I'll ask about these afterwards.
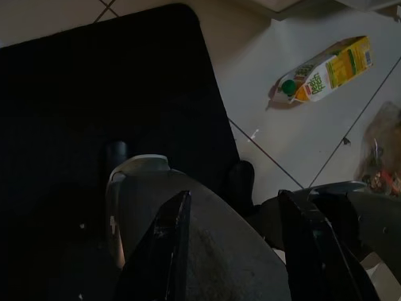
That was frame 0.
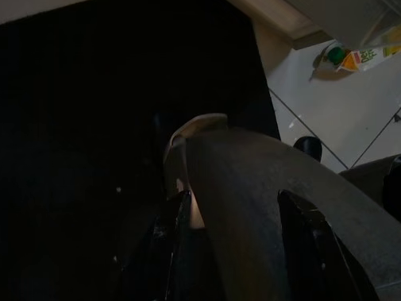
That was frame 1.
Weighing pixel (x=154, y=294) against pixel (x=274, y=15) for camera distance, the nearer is pixel (x=154, y=294).
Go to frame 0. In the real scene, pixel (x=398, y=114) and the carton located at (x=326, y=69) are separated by 323 mm, point to point.
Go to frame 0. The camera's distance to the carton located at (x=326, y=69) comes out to 653 mm.
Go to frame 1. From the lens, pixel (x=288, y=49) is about 638 mm away.
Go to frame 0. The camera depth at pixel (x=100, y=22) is 577 mm.
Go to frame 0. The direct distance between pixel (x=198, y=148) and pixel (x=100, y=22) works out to 296 mm.
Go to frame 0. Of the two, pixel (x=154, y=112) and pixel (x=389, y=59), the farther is pixel (x=389, y=59).
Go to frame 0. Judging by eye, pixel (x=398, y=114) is 822 mm from the camera.
